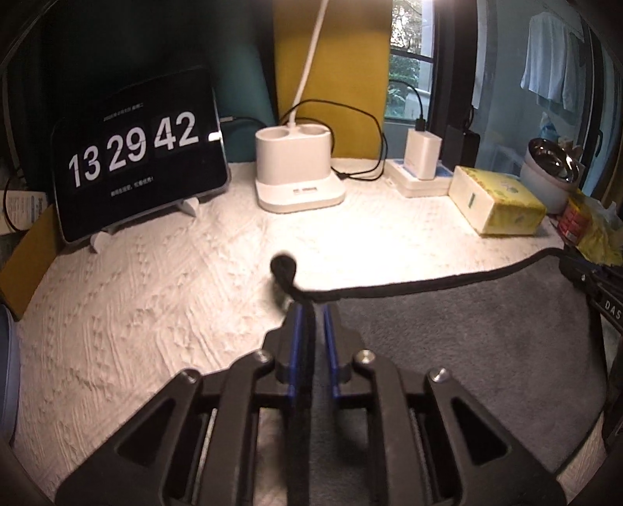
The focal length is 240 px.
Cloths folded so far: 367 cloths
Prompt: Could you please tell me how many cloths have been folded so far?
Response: So far, 367 cloths have been folded.

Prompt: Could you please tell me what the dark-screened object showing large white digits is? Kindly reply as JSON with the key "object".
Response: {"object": "tablet displaying a clock"}

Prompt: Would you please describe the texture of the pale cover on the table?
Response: Raised, quilted-looking pattern

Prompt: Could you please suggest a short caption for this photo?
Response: Gripper holding a cloth's edge

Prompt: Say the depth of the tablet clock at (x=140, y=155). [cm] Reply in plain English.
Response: It's 21.6 centimeters away.

